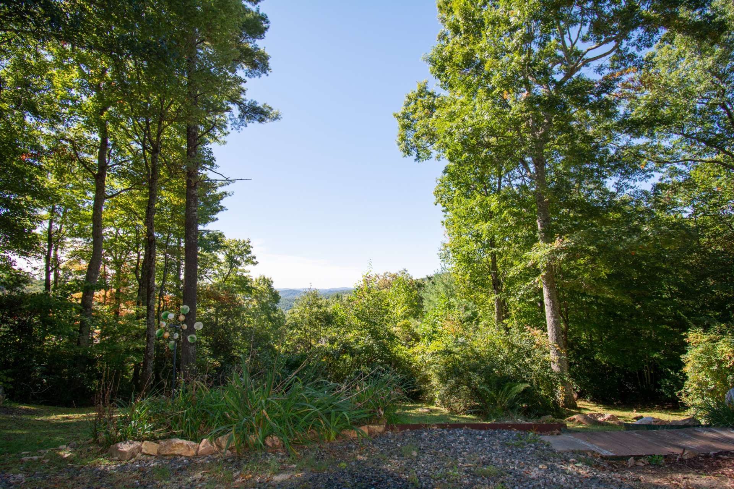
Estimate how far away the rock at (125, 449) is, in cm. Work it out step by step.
Opposite edges: (108, 452), (141, 445)
Actual span ≈ 35.2 cm
Apparent span = √((141 - 108)² + (452 - 445)²) = 34 px
Focal length ≈ 340 px
Depth = focal length × actual span / apparent span = 340 × 35.2 / 34 = 352.0 cm
